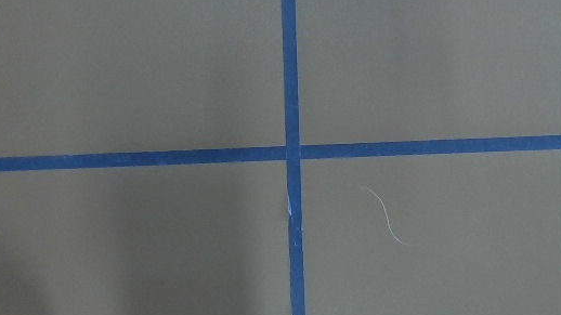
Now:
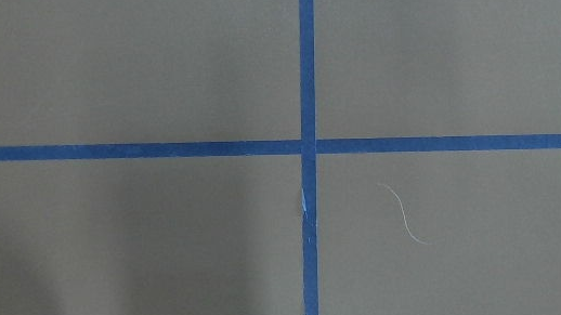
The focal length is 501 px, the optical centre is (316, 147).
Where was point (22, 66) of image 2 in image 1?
[14, 80]
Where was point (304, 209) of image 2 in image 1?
[290, 214]
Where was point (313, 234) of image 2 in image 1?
[299, 238]
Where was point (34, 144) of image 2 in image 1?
[26, 155]
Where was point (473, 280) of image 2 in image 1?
[456, 280]
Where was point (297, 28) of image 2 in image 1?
[280, 38]
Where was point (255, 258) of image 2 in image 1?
[242, 262]
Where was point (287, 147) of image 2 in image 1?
[272, 154]
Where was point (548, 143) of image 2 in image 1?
[526, 145]
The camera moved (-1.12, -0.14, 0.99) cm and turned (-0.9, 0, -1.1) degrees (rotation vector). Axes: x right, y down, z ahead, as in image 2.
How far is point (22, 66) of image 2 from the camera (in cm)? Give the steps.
Match in image 1: (14, 80)
Lens distortion: small
With the camera's turn undone = (14, 80) rotated by (0.9, 0, 1.1) degrees = (15, 66)
Disparity in x = 15 - 22 = -7 px, too small to triangulate
Depth ~ 34.9 cm
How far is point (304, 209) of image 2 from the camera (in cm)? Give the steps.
Match in image 1: (290, 214)
Lens distortion: small
With the camera's turn undone = (290, 214) rotated by (0.9, 0, 1.1) degrees = (289, 205)
Disparity in x = 289 - 304 = -15 px
Pixels from centre = 289 - 316 = -27 px
Depth = (focal length * move right - pixels from centre * move ahead) / disparity = (501 * (-1.12) - (-27) * 0.99) / (-15) = (-561.12 - (-26.73)) / (-15) = -534.39 / (-15) = 35.6 cm
